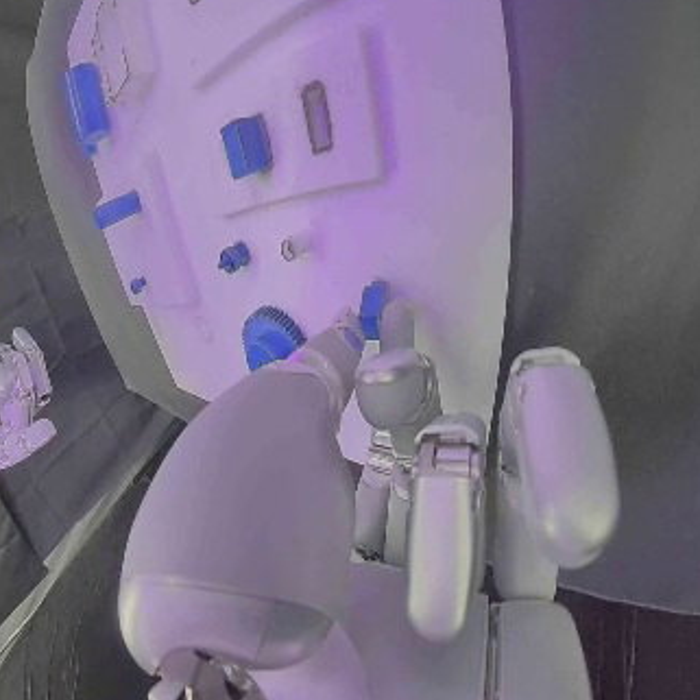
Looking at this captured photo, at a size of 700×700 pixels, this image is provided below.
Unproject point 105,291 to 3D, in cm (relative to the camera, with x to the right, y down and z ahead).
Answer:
(-40.2, -8.9, 39.1)

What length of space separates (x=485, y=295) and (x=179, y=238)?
0.215m

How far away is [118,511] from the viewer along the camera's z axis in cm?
82.5

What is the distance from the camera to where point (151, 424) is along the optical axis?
1.210 m

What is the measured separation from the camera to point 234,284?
0.205 meters

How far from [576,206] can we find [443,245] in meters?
0.057

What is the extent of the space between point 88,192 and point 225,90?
0.317 m

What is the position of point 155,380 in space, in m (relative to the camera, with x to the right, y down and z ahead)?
(-0.323, 0.034, 0.430)

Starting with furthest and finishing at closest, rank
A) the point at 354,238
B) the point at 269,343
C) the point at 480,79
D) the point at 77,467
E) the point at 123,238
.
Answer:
the point at 77,467 → the point at 123,238 → the point at 269,343 → the point at 354,238 → the point at 480,79

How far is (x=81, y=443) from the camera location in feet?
2.813

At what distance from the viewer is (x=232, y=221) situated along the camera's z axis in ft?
0.577

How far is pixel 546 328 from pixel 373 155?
0.095 m

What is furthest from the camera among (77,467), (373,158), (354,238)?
(77,467)

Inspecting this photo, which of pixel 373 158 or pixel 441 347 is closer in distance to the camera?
pixel 373 158

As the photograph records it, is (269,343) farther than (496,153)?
Yes

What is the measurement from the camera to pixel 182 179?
7.02 inches

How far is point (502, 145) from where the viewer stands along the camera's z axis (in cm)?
9.4

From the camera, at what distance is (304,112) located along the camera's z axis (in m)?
0.115

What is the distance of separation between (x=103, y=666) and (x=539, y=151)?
1.075 metres

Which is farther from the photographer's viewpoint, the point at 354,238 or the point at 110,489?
the point at 110,489

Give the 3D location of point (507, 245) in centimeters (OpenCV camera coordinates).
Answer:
(6.4, -3.5, 11.0)

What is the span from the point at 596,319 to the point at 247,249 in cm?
19.2

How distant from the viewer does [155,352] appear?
0.369m
